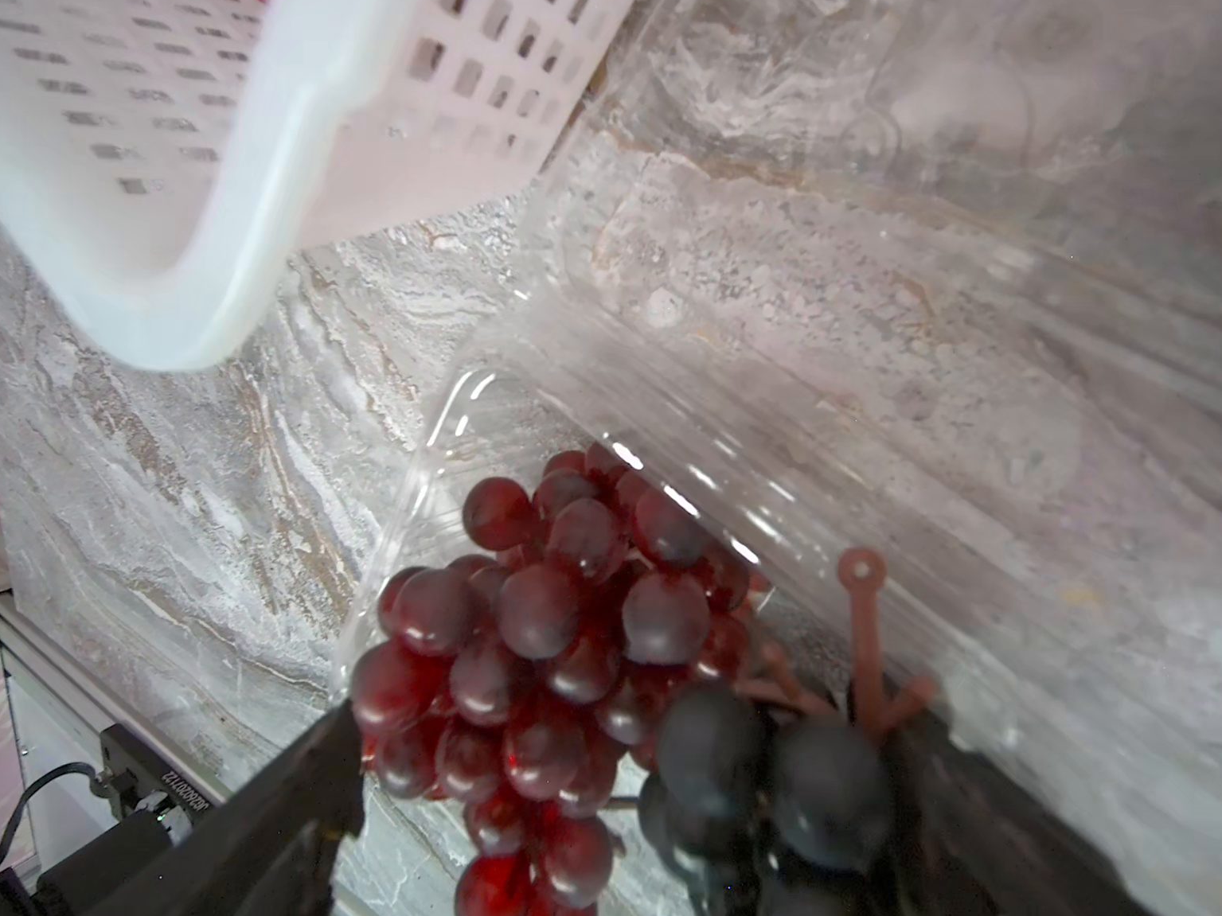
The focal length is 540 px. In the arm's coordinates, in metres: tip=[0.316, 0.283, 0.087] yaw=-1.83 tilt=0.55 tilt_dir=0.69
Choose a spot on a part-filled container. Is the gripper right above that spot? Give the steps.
Part-filled container: pixel (423, 475)
Going straight down, the gripper lands at: (657, 671)
Offset right in the picture ≈ -0.119 m
Offset up in the picture ≈ 0.016 m
Picture right, in the arm's axes = (cos(yaw), sin(yaw)) = (cos(-1.83), sin(-1.83)) = (-0.256, -0.967)
Picture up, in the arm's axes = (-sin(yaw), cos(yaw)) = (0.967, -0.256)
Move = offset right × picture right + offset up × picture up = -0.119 × (-0.256, -0.967) + 0.016 × (0.967, -0.256) = (0.046, 0.111) m
New position = tip + move = (0.316, 0.283) + (0.046, 0.111) = (0.362, 0.394) m
Distance to move = √(0.046² + 0.111²) = 0.120 m
Lined up (within 0.02 m)? 0.120 ≥ 0.02, so no
